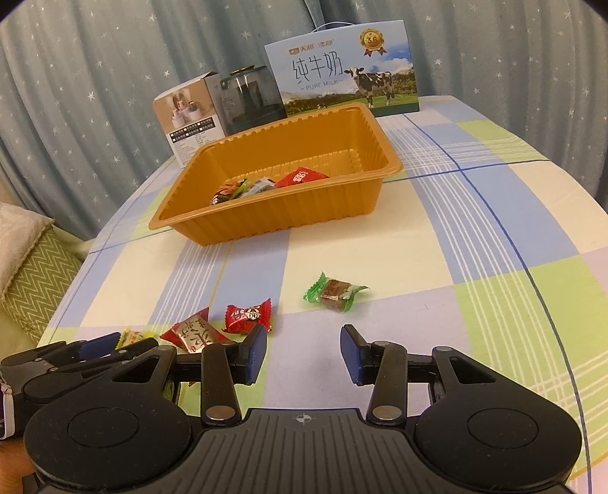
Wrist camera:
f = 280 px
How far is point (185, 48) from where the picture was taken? around 568 mm
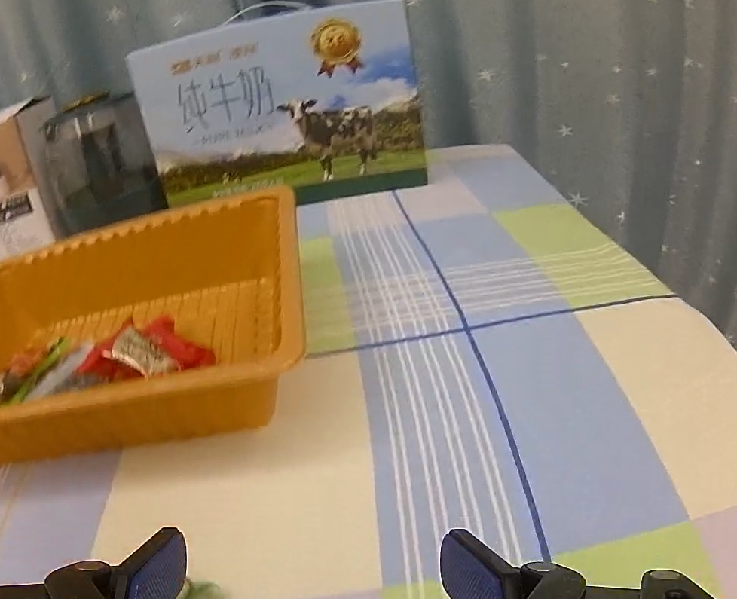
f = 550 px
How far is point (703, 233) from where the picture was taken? around 947 mm
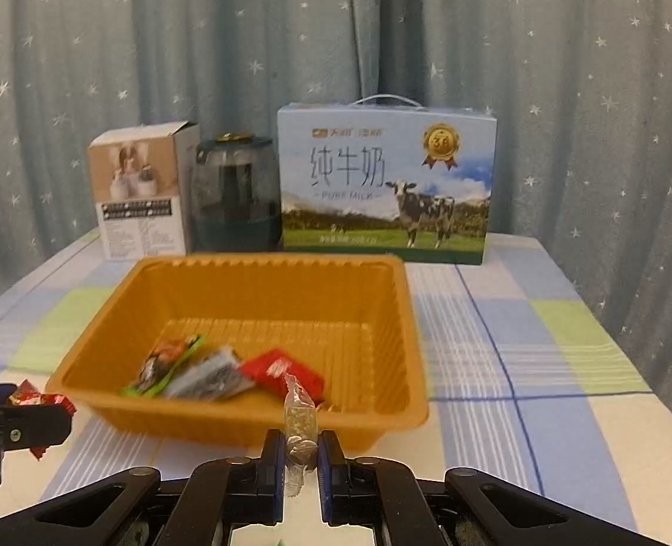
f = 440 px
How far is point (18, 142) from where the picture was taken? around 735 mm
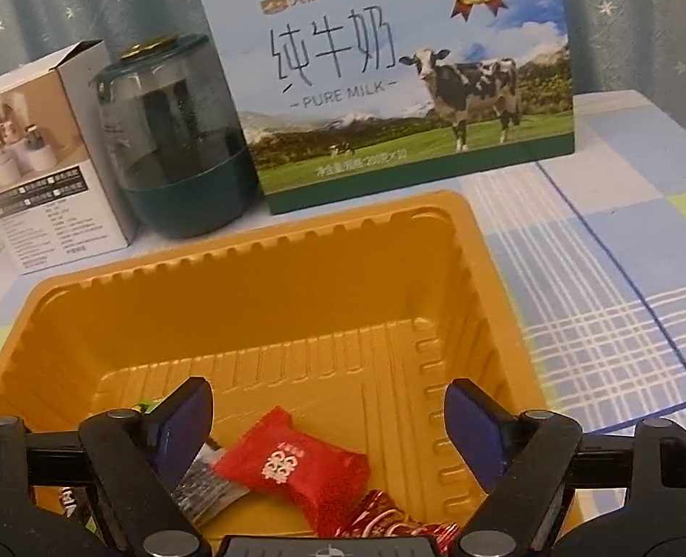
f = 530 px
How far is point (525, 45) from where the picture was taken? around 374 mm
